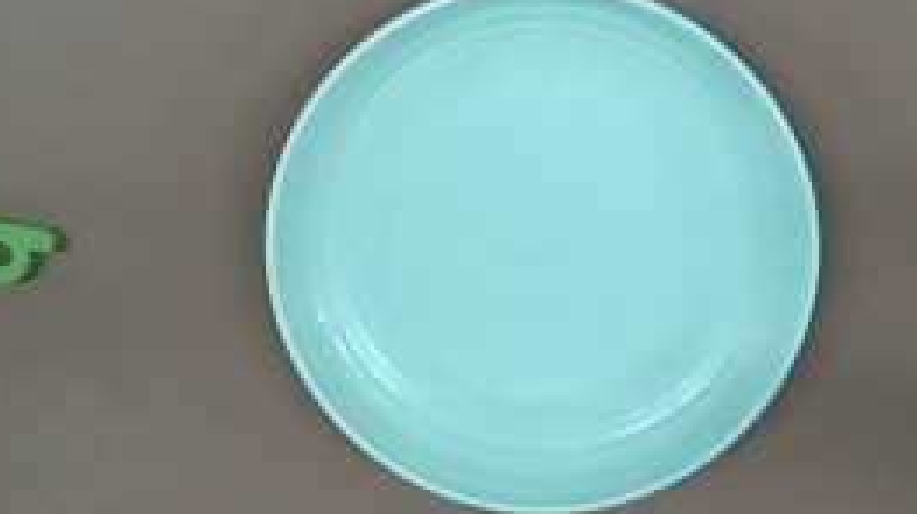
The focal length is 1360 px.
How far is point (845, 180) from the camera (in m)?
0.505
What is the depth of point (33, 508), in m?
0.538
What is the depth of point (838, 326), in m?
0.516
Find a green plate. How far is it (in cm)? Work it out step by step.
Pixel: (544, 215)
Endpoints: (267, 246), (817, 246)
Size in the image = 817 - 267 = 550 px
Real size ≈ 19.7 cm
Depth = focal length · real size / size in the image = 1360 · 19.7 / 550 = 48.7 cm
